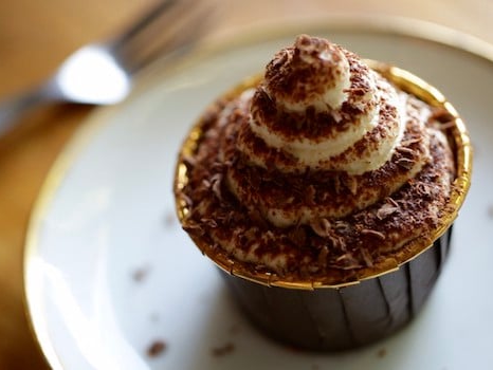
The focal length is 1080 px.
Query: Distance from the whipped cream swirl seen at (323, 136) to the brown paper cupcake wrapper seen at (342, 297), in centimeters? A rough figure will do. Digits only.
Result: 4
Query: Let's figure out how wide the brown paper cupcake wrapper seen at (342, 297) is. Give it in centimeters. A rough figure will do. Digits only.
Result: 6
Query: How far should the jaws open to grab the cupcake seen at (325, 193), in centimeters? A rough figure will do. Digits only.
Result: 7
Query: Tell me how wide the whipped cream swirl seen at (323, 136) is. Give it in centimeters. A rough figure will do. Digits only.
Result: 4
